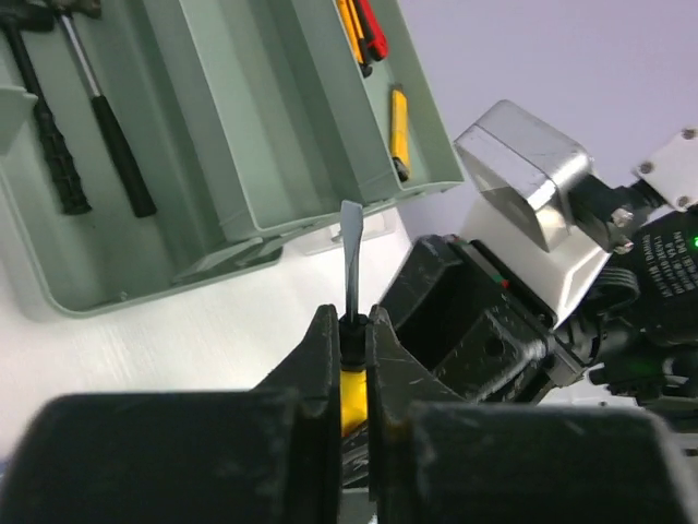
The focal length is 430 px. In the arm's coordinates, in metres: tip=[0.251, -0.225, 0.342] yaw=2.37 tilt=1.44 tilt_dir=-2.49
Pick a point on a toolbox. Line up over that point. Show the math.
Toolbox: pixel (255, 124)
Where the gripper would land: (65, 416)
Error right in the image ~ 0.050 m
Error up in the image ~ 0.268 m
Image right, in the arm's axes = (cos(yaw), sin(yaw)) = (cos(2.37), sin(2.37)) = (-0.717, 0.697)
Image up, in the arm's axes = (-sin(yaw), cos(yaw)) = (-0.697, -0.717)
Move = error right * image right + error up * image up = 0.050 * (-0.717, 0.697) + 0.268 * (-0.697, -0.717) = (-0.223, -0.157) m
Target = tip + move = (0.251, -0.225) + (-0.223, -0.157) = (0.028, -0.382) m
Distance to move = sqrt((-0.223)**2 + (-0.157)**2) = 0.273 m
Lined up to begin with (within 0.02 m)? 0.273 >= 0.02, so no
